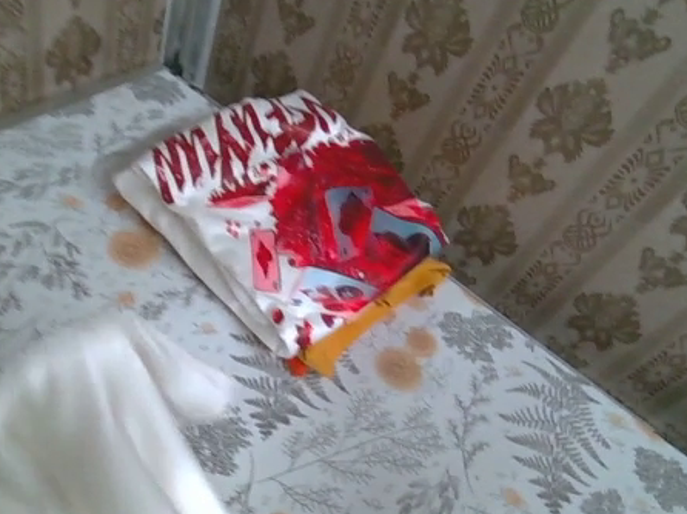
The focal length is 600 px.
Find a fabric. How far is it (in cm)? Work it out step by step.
Position in the image: (278, 202)
Edge pixels: (205, 121), (367, 303)
Apparent size = sqrt((367 - 205)^2 + (303 - 121)^2) = 244 px
Real size ≈ 19.2 cm
Depth = focal length * real size / apparent size = 600 * 19.2 / 244 = 47.2 cm
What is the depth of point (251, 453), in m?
0.411
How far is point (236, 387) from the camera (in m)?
0.439
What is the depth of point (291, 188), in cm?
46.9
